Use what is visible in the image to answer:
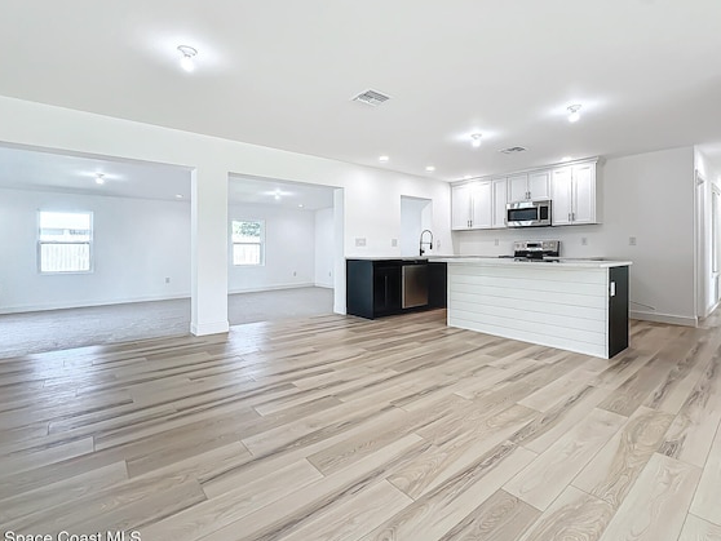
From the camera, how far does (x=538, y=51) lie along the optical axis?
2.48m

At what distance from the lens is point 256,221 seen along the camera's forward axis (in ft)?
32.8

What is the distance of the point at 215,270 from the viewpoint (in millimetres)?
4678

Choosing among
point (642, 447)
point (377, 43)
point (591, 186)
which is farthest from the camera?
point (591, 186)

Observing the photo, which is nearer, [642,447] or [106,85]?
[642,447]

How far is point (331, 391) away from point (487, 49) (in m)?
2.78

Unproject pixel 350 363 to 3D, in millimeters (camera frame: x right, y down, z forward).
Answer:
(-92, 887, 3441)

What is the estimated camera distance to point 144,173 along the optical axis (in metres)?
5.81

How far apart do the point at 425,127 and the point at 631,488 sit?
3.67 meters

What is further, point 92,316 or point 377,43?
point 92,316

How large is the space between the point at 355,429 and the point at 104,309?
7.14 meters

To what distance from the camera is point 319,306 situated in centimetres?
702

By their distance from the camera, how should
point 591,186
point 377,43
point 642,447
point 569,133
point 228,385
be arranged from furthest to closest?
1. point 591,186
2. point 569,133
3. point 228,385
4. point 377,43
5. point 642,447

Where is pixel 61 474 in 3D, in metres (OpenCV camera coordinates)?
(-1.47, 1.00, 1.78)

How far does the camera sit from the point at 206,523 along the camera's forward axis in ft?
4.76

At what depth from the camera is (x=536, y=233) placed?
6571mm

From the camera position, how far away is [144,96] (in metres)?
3.27

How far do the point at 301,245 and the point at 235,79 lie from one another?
807cm

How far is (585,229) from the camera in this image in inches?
234

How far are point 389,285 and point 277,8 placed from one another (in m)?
4.26

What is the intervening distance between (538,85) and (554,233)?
12.9 feet

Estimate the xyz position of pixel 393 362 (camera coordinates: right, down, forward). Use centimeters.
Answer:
(32, 88, 347)

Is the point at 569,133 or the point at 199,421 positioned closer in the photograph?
the point at 199,421
